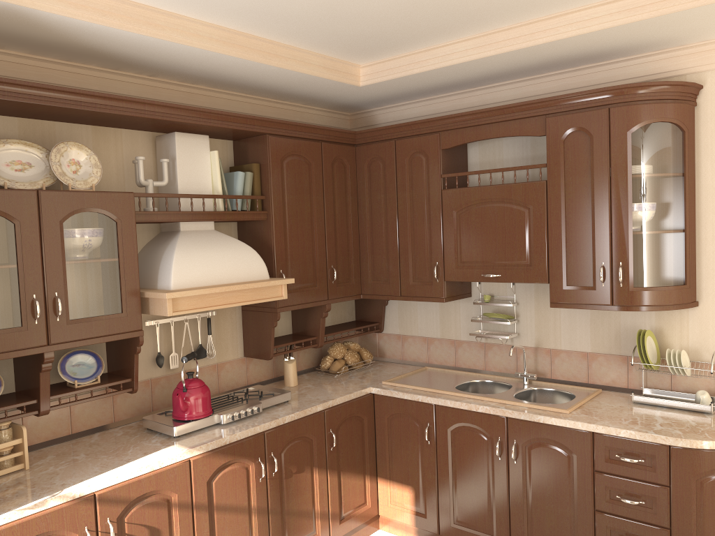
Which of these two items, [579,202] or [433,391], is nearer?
[579,202]

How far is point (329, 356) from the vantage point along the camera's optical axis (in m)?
3.81

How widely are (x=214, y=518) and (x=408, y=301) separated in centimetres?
186

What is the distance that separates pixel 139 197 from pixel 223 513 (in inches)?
56.3

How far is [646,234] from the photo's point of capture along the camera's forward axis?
110 inches

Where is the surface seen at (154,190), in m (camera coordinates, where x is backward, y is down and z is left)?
(-3.08, -0.38, 1.01)

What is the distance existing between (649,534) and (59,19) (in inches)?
119

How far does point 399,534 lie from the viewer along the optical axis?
11.3 feet

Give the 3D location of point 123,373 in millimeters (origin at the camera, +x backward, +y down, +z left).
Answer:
(-2805, 479, 1061)

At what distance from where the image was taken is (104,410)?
2.88 metres

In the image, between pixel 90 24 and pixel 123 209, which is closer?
pixel 90 24

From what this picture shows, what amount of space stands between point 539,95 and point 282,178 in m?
1.45

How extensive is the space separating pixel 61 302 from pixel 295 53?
156 cm

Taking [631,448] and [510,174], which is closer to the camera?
[631,448]

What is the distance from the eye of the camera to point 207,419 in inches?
111

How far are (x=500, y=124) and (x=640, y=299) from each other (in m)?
1.10

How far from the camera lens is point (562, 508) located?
2.80 meters

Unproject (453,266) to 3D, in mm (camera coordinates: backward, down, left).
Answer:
(-3410, -6, -529)

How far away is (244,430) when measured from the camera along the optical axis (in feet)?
9.12

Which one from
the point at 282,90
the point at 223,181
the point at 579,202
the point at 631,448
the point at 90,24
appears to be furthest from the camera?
the point at 282,90

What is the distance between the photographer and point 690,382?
2.96m

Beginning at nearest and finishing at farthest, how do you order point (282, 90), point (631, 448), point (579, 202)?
point (631, 448) < point (579, 202) < point (282, 90)

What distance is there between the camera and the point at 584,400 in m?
2.99
